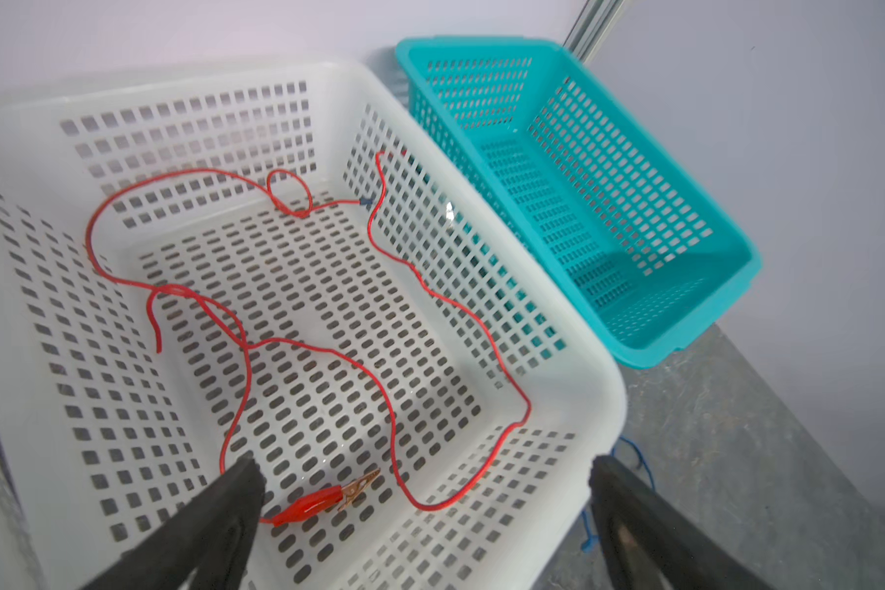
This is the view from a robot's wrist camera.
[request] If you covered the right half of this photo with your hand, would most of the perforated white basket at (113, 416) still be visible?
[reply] yes
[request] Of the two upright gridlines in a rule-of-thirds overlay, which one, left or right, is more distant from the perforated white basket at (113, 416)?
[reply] right
